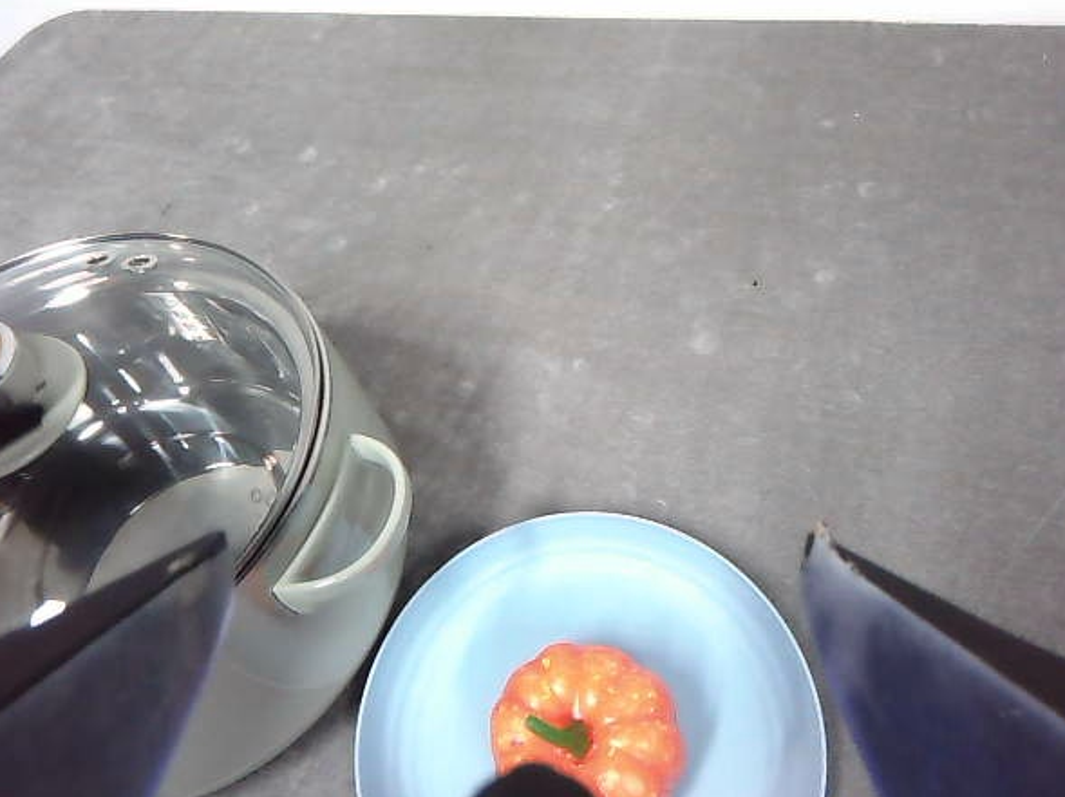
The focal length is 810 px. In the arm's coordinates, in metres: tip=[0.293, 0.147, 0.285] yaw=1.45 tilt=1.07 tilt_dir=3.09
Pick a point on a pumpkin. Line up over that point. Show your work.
Pumpkin: pixel (588, 736)
Spot straight below the gripper: below the image
Error right in the image: about 0.001 m
Error up in the image: about 0.037 m
Image right, in the arm's axes = (cos(yaw), sin(yaw)) = (cos(1.45), sin(1.45)) = (0.121, 0.993)
Image up, in the arm's axes = (-sin(yaw), cos(yaw)) = (-0.993, 0.121)
Move = error right * image right + error up * image up = 0.001 * (0.121, 0.993) + 0.037 * (-0.993, 0.121) = (-0.037, 0.005) m
New position = tip + move = (0.293, 0.147) + (-0.037, 0.005) = (0.256, 0.152) m
Length of the move = sqrt((-0.037)^2 + 0.005^2) = 0.037 m
Lined up to begin with (within 0.02 m)? 0.037 >= 0.02, so no
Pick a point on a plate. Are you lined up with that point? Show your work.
Plate: pixel (443, 691)
Spot straight below the gripper: below the image
Error right in the image: about -0.070 m
Error up in the image: about 0.077 m
Image right, in the arm's axes = (cos(yaw), sin(yaw)) = (cos(1.45), sin(1.45)) = (0.121, 0.993)
Image up, in the arm's axes = (-sin(yaw), cos(yaw)) = (-0.993, 0.121)
Move = error right * image right + error up * image up = -0.070 * (0.121, 0.993) + 0.077 * (-0.993, 0.121) = (-0.085, -0.060) m
New position = tip + move = (0.293, 0.147) + (-0.085, -0.060) = (0.208, 0.087) m
Length of the move = sqrt((-0.085)^2 + (-0.060)^2) = 0.104 m
Lined up (within 0.02 m)? 0.104 >= 0.02, so no
